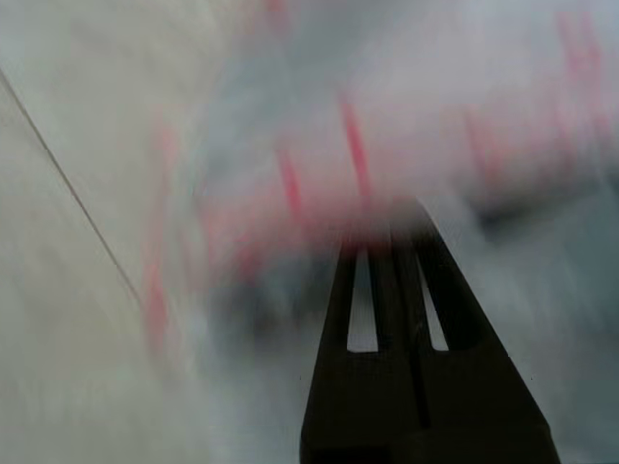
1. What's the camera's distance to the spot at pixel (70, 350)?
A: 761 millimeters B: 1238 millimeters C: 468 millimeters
C: 468 millimeters
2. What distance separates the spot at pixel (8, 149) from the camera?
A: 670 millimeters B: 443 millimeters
B: 443 millimeters
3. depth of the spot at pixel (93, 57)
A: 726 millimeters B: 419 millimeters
B: 419 millimeters
